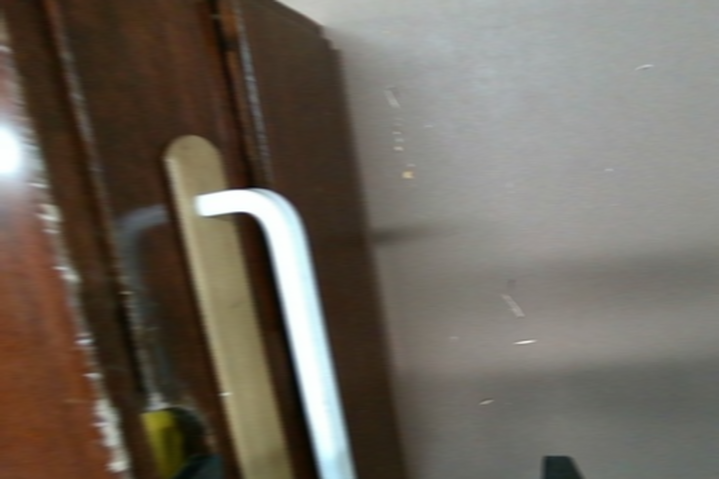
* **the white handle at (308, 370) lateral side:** left
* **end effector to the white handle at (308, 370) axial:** 2.4 cm
